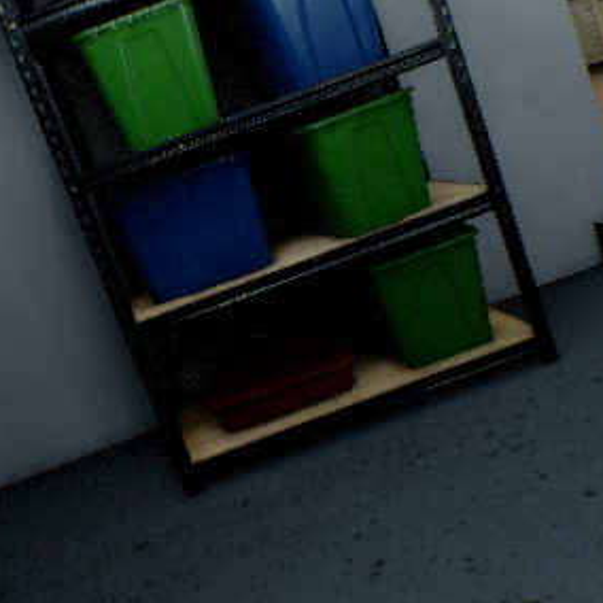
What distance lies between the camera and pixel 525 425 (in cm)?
196

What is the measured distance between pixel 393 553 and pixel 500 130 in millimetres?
1724

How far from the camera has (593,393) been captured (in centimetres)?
202

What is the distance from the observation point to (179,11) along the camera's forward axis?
183 centimetres

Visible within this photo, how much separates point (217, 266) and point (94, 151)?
758 mm

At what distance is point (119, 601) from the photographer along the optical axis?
1724 millimetres

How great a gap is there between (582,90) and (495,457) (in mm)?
1600

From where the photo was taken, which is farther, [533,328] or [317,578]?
[533,328]

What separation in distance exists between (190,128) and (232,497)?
1.09m

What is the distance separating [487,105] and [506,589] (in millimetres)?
1823

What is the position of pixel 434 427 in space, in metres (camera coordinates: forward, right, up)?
(2.09, 0.36, -0.35)

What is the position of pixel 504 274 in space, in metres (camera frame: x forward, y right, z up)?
(2.85, 0.77, 0.12)

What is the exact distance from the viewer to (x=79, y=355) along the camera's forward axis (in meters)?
2.57

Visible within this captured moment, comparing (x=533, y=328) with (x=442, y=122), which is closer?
(x=533, y=328)

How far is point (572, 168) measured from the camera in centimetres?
281

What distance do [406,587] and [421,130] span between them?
66.9 inches

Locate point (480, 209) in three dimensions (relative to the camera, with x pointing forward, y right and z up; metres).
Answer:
(2.11, 0.51, 0.28)

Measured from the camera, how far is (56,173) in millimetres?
2405

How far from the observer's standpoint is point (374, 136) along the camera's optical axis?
2038mm

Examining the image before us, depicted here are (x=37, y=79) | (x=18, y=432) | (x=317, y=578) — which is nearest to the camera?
(x=317, y=578)

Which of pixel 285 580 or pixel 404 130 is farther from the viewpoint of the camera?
pixel 404 130

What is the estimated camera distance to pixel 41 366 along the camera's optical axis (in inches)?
100

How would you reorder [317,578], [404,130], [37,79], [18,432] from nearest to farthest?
1. [317,578]
2. [37,79]
3. [404,130]
4. [18,432]
